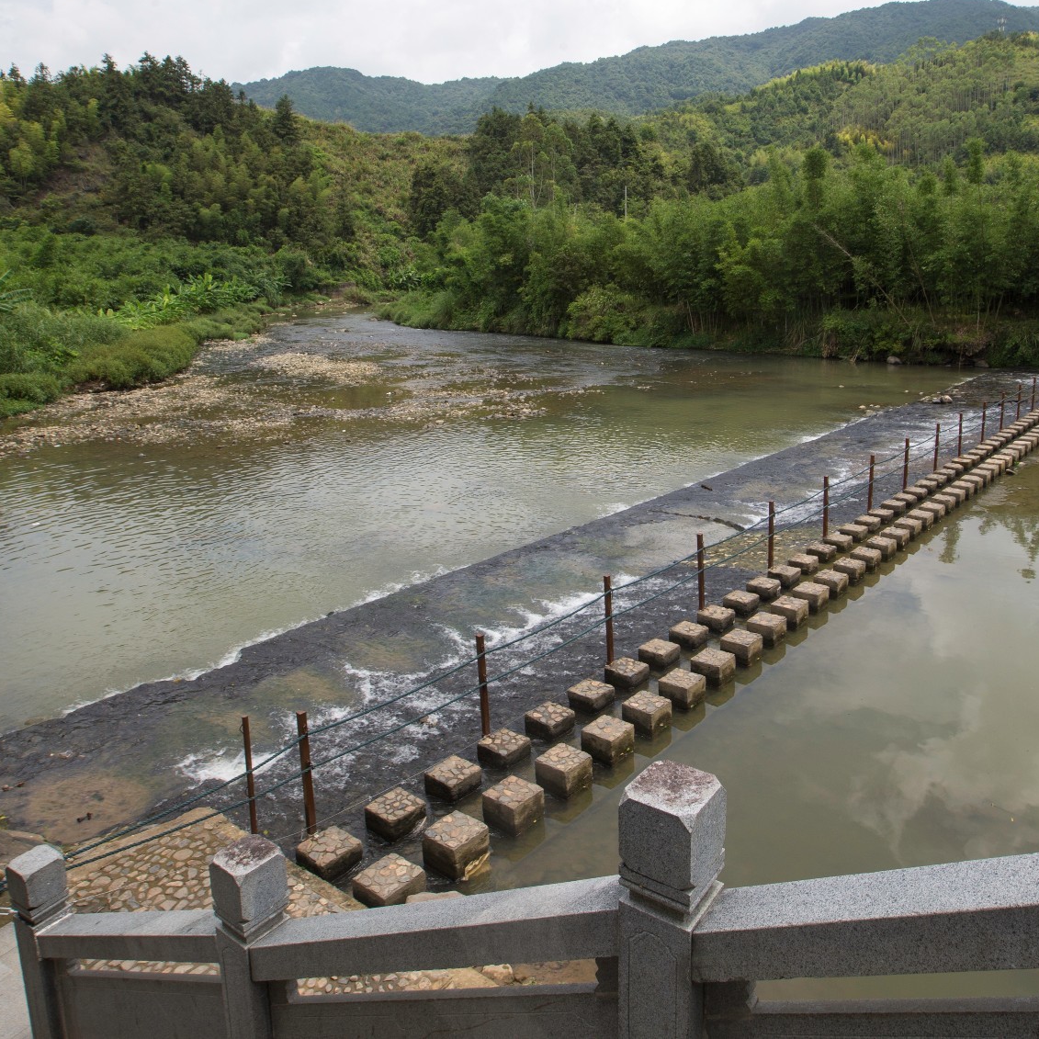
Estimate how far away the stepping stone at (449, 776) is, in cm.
535.2
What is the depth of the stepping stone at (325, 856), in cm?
469.9
